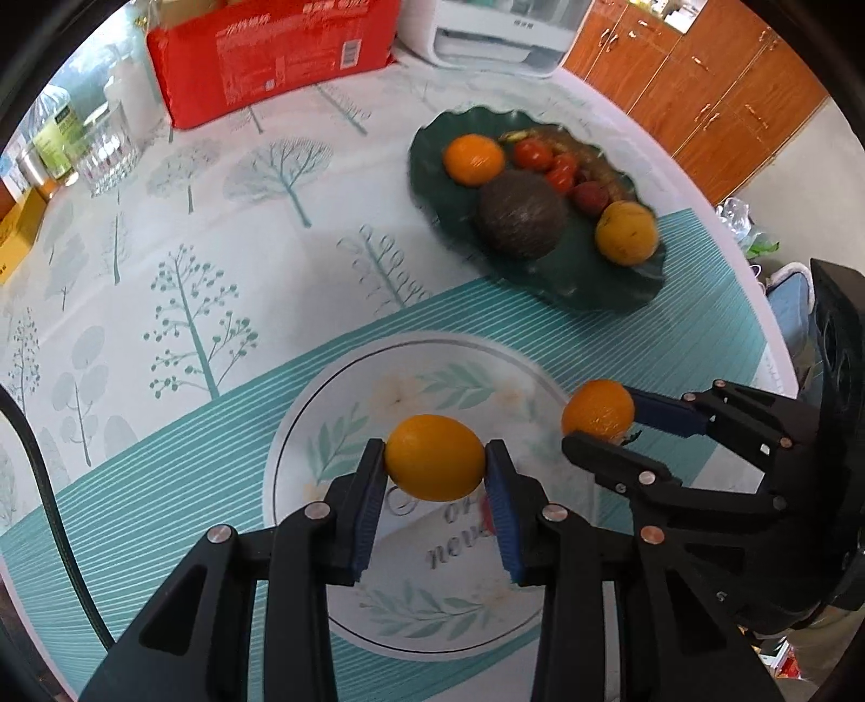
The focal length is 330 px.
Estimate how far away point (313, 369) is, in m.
0.18
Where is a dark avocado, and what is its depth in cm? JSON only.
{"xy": [520, 213], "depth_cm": 17.6}
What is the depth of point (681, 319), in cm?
25.2
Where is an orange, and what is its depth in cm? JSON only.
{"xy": [433, 457], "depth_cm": 10.7}
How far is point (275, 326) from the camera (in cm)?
18.5
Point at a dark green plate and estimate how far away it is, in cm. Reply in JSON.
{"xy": [572, 276], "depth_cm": 22.7}
